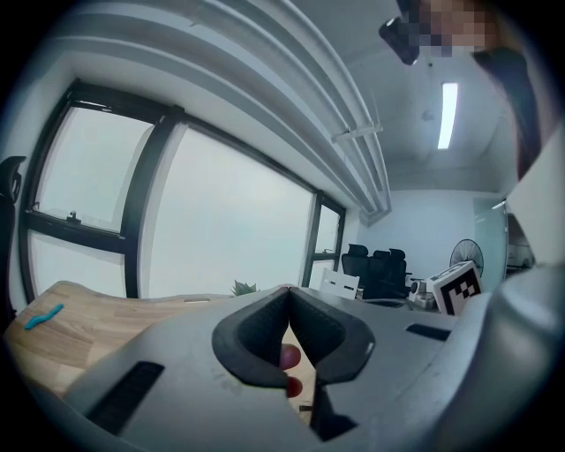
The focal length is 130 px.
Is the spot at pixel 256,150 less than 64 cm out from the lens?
no
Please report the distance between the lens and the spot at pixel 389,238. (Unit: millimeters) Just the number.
2451
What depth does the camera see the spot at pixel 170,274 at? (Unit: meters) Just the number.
0.72
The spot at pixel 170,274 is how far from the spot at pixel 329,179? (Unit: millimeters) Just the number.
1654
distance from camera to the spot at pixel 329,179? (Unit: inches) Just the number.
54
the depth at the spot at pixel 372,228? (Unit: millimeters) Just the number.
2743
